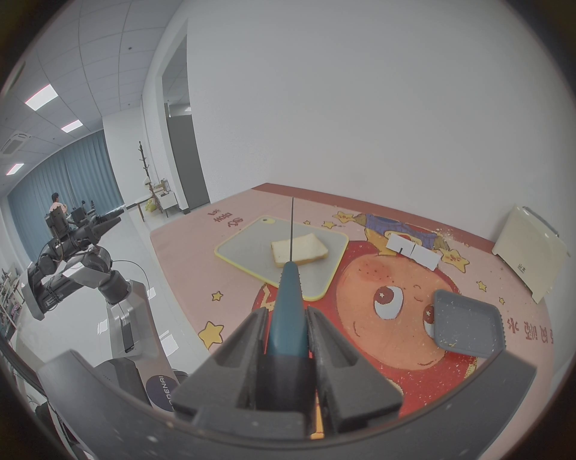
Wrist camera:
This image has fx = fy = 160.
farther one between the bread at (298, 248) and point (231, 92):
Point (231, 92).
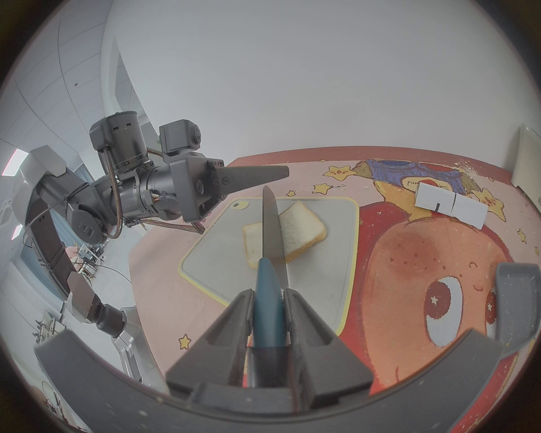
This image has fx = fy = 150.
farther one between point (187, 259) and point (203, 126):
Point (203, 126).
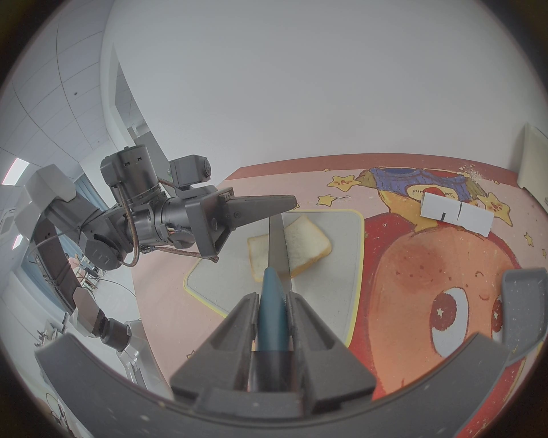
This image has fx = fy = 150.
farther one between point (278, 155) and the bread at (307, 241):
Point (278, 155).
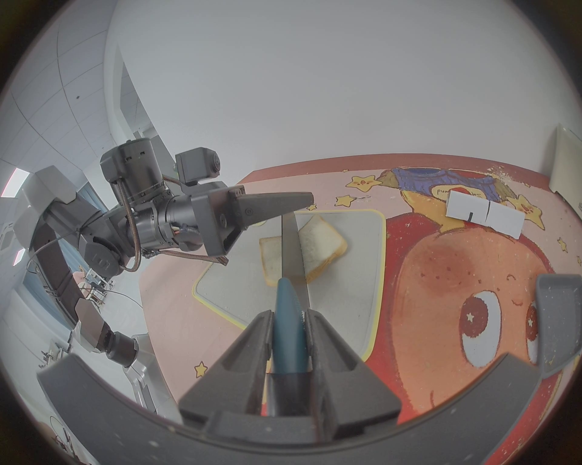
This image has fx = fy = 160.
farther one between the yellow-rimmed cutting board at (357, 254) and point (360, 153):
Point (360, 153).
